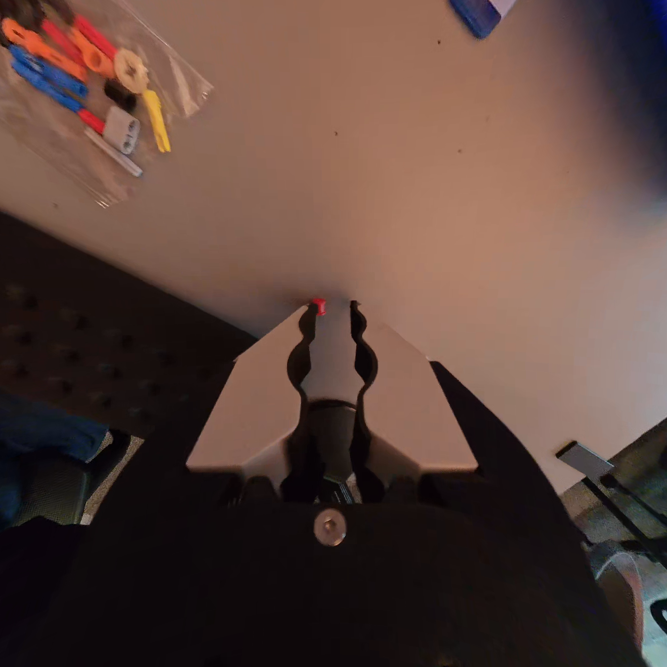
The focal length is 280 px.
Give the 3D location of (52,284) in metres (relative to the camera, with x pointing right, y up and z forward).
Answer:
(-0.132, 0.023, 0.131)

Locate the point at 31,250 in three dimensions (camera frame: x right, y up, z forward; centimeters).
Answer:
(-14.1, 3.9, 13.1)

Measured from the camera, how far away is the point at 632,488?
1.377m

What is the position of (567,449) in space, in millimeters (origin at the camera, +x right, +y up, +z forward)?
(175, -87, 209)

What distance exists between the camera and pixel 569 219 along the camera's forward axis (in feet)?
0.469

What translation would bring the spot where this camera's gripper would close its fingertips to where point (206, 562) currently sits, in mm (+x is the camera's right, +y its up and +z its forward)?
(-21, -52, -108)

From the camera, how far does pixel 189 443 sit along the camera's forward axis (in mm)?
67

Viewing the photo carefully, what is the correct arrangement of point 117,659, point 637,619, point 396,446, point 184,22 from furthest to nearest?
1. point 637,619
2. point 184,22
3. point 396,446
4. point 117,659

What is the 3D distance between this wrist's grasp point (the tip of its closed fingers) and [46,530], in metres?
0.293

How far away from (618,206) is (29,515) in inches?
24.52

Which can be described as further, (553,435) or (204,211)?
(553,435)

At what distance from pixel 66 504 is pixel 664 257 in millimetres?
612

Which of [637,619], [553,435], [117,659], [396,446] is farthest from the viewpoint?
[553,435]

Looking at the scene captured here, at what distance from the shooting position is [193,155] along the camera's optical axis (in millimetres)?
127

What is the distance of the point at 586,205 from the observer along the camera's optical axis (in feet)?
0.460

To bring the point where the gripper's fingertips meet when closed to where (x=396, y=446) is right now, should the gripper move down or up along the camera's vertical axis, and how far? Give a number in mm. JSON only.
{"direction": "down", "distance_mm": 42}

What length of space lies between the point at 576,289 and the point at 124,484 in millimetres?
216

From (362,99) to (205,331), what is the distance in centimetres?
13.4

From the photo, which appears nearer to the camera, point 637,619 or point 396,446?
point 396,446

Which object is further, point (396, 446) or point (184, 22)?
point (184, 22)

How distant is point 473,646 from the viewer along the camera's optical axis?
38mm

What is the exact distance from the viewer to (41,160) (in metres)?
0.125

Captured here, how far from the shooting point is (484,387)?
0.611 ft

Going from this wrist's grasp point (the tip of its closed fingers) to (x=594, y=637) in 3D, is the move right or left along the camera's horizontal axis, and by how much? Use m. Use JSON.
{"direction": "right", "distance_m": 0.037}

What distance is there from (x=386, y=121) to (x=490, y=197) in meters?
0.062

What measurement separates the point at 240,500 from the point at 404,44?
170mm

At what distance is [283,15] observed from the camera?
0.108m
